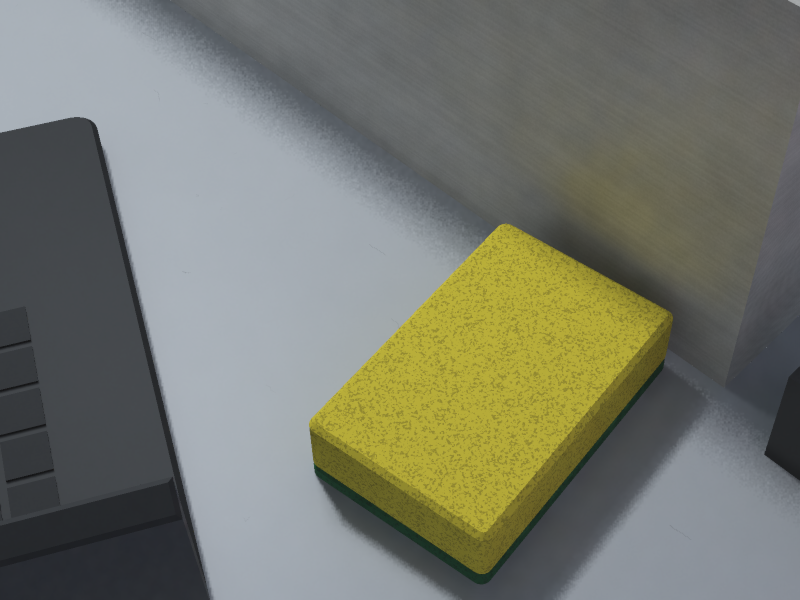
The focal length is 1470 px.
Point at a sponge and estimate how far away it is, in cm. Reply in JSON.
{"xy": [490, 400], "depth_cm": 48.6}
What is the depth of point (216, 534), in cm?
49.2
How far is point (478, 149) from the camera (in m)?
0.551
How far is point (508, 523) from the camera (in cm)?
46.3
